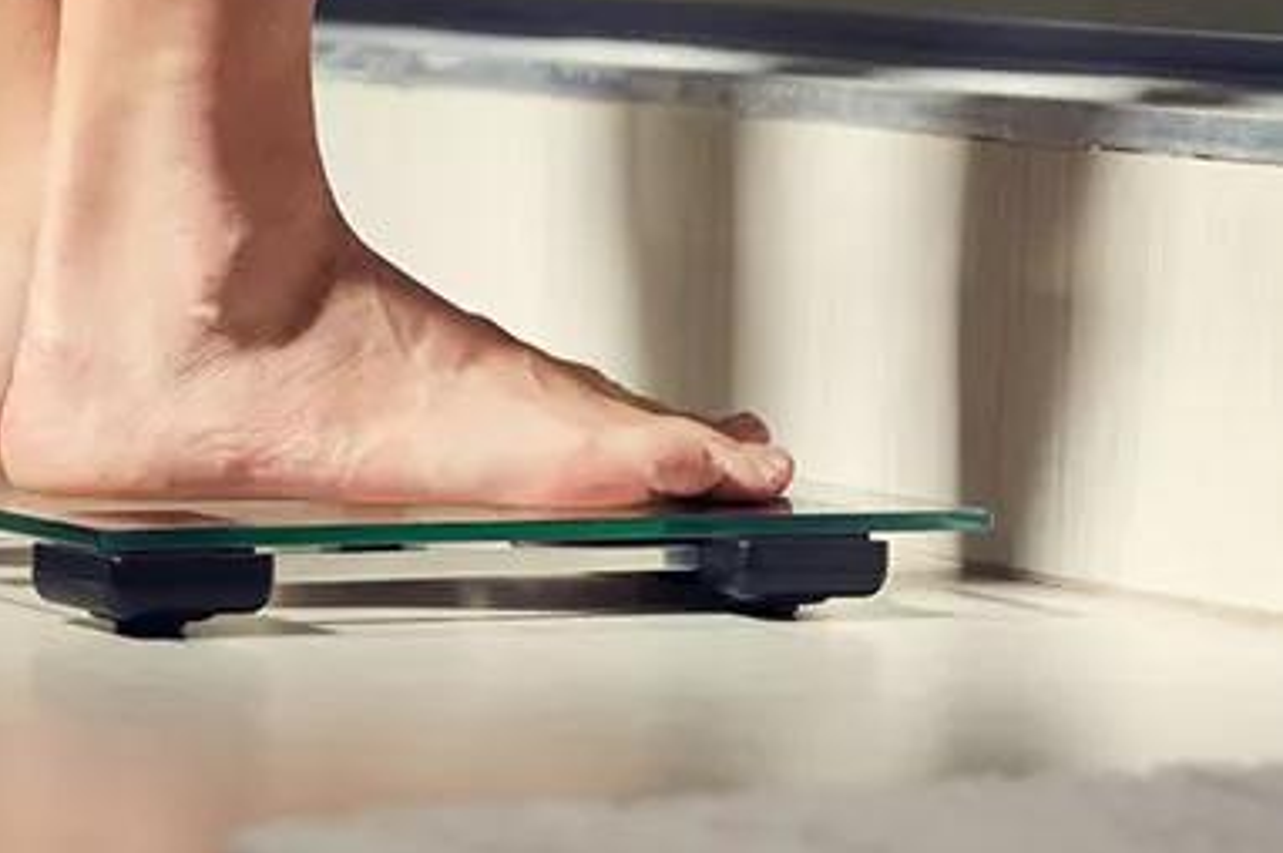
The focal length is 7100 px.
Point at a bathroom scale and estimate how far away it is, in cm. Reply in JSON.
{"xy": [240, 539], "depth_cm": 196.2}
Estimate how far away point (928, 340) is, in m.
2.29
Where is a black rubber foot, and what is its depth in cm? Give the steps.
Position in the image: (152, 586)
Endpoints: (35, 582), (267, 589)
Span in pixels = √((267 - 35)² + (589 - 582)²) = 232 px
True span ≈ 6.5 cm
Depth = focal length · true span / span in pixels = 7100 · 6.5 / 232 = 198.9 cm
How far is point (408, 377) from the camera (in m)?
2.05
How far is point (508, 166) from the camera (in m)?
2.50
